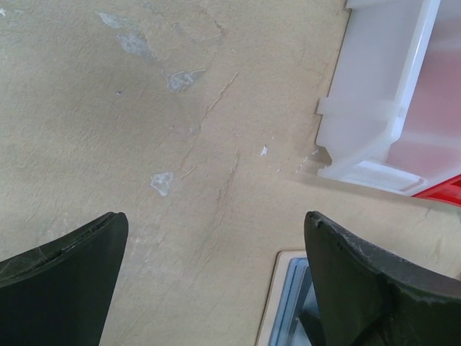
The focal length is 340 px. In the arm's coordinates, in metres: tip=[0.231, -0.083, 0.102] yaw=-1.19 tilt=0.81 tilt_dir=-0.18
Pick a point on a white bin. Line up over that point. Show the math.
White bin: at (406, 108)
Spot straight below the gripper: (153, 178)
Error right in the picture ≈ 0.147 m
Error up in the picture ≈ 0.049 m
Picture right, in the arm's axes = (cos(yaw), sin(yaw)) = (cos(-1.19), sin(-1.19)) = (0.372, -0.928)
Picture up, in the arm's axes = (-sin(yaw), cos(yaw)) = (0.928, 0.372)
Move = error right * picture right + error up * picture up = 0.147 * (0.372, -0.928) + 0.049 * (0.928, 0.372) = (0.100, -0.118) m
Target = tip + move = (0.231, -0.083) + (0.100, -0.118) = (0.331, -0.201) m
Length of the move = sqrt(0.100^2 + (-0.118)^2) = 0.155 m
Lined up already (within 0.02 m)? 0.155 >= 0.02, so no
